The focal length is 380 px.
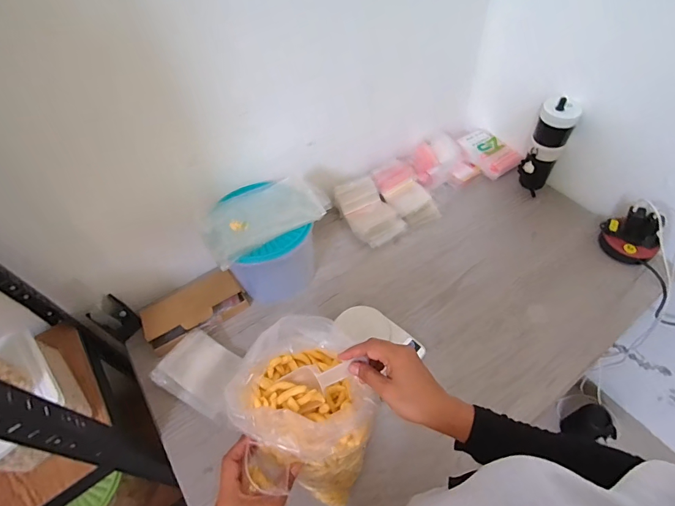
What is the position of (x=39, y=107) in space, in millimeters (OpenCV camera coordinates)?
(-453, -222, 622)

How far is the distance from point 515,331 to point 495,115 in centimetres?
67.7

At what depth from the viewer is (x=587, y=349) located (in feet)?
2.418

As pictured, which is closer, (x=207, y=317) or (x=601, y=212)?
(x=207, y=317)

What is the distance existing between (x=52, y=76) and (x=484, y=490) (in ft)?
2.577

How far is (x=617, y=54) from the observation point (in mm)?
761

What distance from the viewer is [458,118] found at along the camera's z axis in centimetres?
120.9

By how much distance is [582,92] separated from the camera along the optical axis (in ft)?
2.872

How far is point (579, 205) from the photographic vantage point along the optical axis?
100.2cm

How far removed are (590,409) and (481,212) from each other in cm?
78.0

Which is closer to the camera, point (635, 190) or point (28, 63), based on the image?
point (28, 63)

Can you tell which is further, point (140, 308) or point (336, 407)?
point (140, 308)

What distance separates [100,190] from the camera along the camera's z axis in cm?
71.4

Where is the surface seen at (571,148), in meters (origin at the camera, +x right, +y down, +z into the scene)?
(0.614, -0.272, 0.957)

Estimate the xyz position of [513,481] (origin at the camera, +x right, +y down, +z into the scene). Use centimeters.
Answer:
(14.0, 18.1, 29.1)

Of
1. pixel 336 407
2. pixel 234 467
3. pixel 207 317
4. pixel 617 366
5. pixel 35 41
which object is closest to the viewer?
pixel 234 467

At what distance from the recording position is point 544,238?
926 mm

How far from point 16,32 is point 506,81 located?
3.431 ft

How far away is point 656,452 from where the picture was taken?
3.919ft

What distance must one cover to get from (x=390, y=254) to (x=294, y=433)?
1.701 feet

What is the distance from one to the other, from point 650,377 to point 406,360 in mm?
1130

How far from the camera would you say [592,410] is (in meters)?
1.174

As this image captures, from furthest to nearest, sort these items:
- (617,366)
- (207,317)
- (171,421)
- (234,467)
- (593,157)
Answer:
(617,366) → (593,157) → (207,317) → (171,421) → (234,467)
